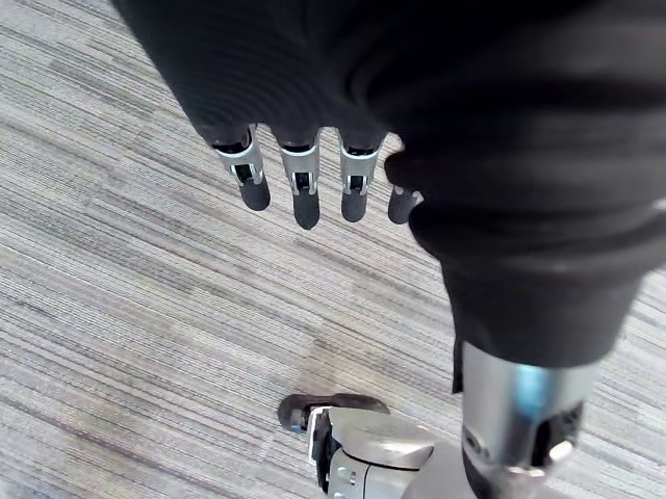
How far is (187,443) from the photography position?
0.49 meters

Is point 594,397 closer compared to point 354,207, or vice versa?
point 354,207

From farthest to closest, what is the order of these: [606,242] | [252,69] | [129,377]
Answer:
[129,377] > [252,69] > [606,242]

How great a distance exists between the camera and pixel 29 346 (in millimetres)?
478

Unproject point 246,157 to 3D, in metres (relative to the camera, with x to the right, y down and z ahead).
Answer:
(-0.042, -0.045, 0.138)

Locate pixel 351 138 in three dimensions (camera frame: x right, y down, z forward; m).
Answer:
(0.003, -0.047, 0.122)

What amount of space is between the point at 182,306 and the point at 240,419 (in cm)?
20.5

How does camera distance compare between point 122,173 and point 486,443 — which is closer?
point 486,443

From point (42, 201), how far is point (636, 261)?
0.72m

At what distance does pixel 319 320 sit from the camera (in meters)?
0.54

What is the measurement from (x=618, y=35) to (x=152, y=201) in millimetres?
615

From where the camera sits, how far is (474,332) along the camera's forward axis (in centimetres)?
6.9

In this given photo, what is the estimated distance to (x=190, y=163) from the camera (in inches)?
21.77

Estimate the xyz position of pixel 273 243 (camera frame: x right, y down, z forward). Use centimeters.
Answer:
(-12.2, -2.8, 55.0)

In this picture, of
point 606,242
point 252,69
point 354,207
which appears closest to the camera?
point 606,242

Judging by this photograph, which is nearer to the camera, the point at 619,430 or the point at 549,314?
the point at 549,314

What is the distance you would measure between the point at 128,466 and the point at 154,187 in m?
0.44

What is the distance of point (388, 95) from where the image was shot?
61 mm

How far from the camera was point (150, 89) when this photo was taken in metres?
0.56

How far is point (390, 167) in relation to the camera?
0.07 m

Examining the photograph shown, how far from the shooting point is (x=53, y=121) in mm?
529

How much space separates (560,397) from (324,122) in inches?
3.56

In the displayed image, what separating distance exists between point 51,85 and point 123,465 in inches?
25.27
